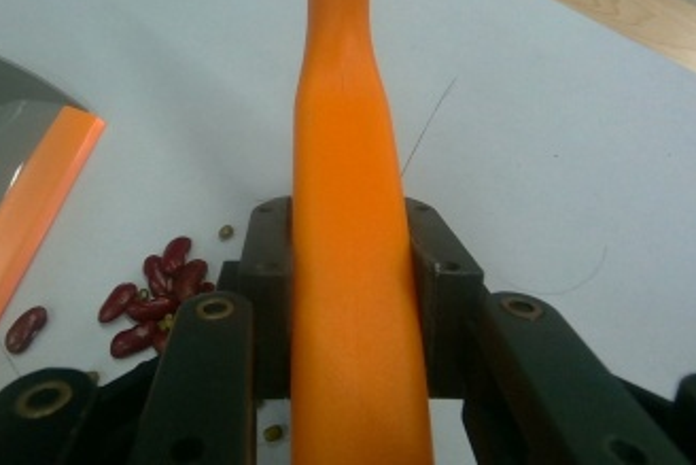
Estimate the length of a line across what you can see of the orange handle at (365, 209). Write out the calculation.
Actual span ≈ 2.2 cm
Endpoints: (294, 212), (404, 208)
Span in pixels = sqrt((404 - 294)^2 + (212 - 208)^2) = 110 px
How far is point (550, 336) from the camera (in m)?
0.06
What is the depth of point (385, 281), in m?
0.08
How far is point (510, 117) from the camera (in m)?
0.20
